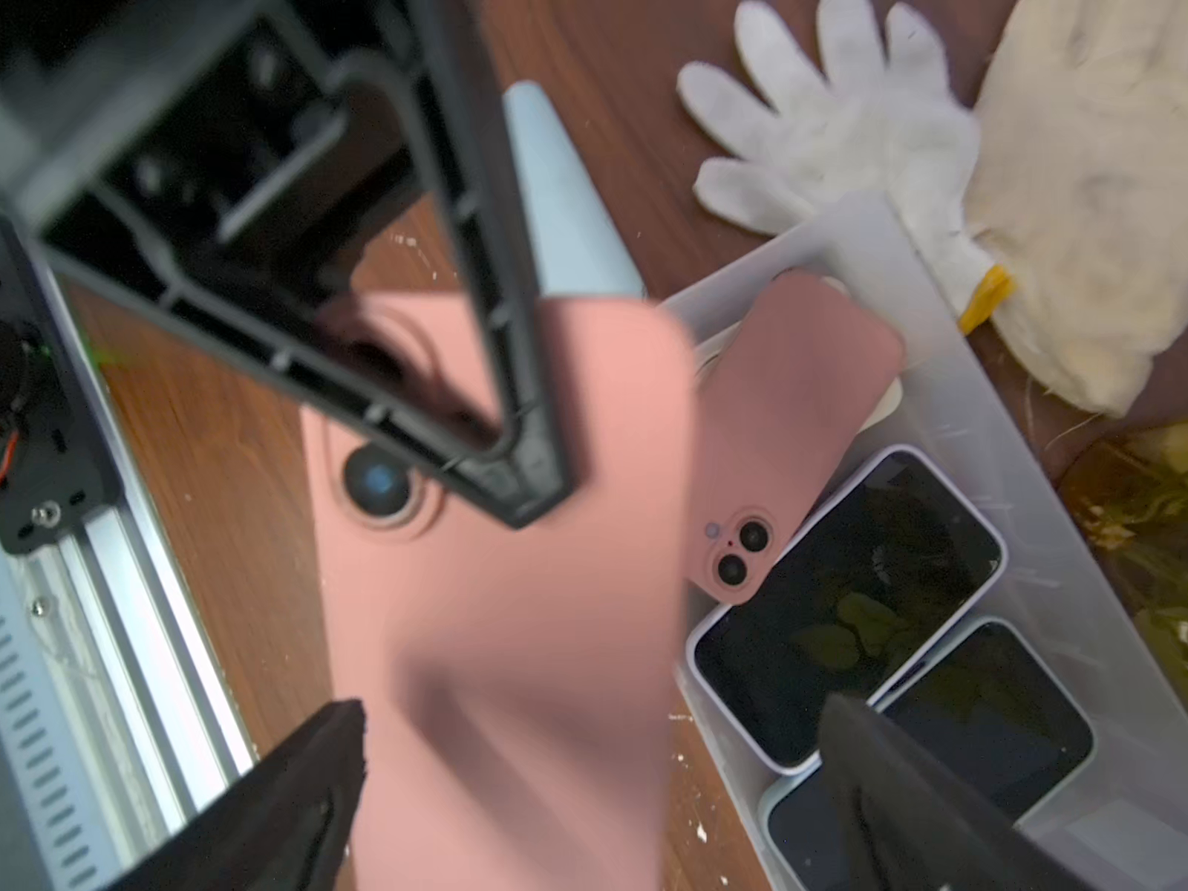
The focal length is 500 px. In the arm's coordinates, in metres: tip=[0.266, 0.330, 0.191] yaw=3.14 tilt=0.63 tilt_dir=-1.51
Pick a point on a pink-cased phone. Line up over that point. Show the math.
Pink-cased phone: pixel (504, 641)
Spot straight below the gripper: (569, 712)
Gap right in the picture ≈ -0.013 m
Gap up in the picture ≈ 0.014 m
Picture right, in the arm's axes = (cos(yaw), sin(yaw)) = (cos(3.14), sin(3.14)) = (-1.000, 0.002)
Picture up, in the arm's axes = (-sin(yaw), cos(yaw)) = (-0.002, -1.000)
Move = gap right × picture right + gap up × picture up = -0.013 × (-1.000, 0.002) + 0.014 × (-0.002, -1.000) = (0.013, -0.014) m
Goal = tip + move = (0.266, 0.330) + (0.013, -0.014) = (0.279, 0.316) m
Distance to move = √(0.013² + (-0.014)²) = 0.019 m
Lined up before the move (within 0.02 m)? 0.019 < 0.02, so yes
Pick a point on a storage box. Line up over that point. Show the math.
Storage box: pixel (1148, 824)
Spot straight below the gripper: (569, 712)
Gap right in the picture ≈ 0.246 m
Gap up in the picture ≈ -0.079 m
Picture right, in the arm's axes = (cos(yaw), sin(yaw)) = (cos(3.14), sin(3.14)) = (-1.000, 0.002)
Picture up, in the arm's axes = (-sin(yaw), cos(yaw)) = (-0.002, -1.000)
Move = gap right × picture right + gap up × picture up = 0.246 × (-1.000, 0.002) + (-0.079) × (-0.002, -1.000) = (-0.246, 0.079) m
Goal = tip + move = (0.266, 0.330) + (-0.246, 0.079) = (0.020, 0.409) m
Distance to move = √((-0.246)² + 0.079²) = 0.258 m
Lined up before the move (within 0.02 m)? 0.258 ≥ 0.02, so no
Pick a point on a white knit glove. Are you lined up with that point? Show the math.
White knit glove: pixel (1123, 90)
Spot straight below the gripper: (569, 712)
Gap right in the picture ≈ 0.293 m
Gap up in the picture ≈ 0.259 m
Picture right, in the arm's axes = (cos(yaw), sin(yaw)) = (cos(3.14), sin(3.14)) = (-1.000, 0.002)
Picture up, in the arm's axes = (-sin(yaw), cos(yaw)) = (-0.002, -1.000)
Move = gap right × picture right + gap up × picture up = 0.293 × (-1.000, 0.002) + 0.259 × (-0.002, -1.000) = (-0.294, -0.258) m
Goal = tip + move = (0.266, 0.330) + (-0.294, -0.258) = (-0.028, 0.072) m
Distance to move = √((-0.294)² + (-0.258)²) = 0.391 m
Lined up (within 0.02 m)? 0.391 ≥ 0.02, so no
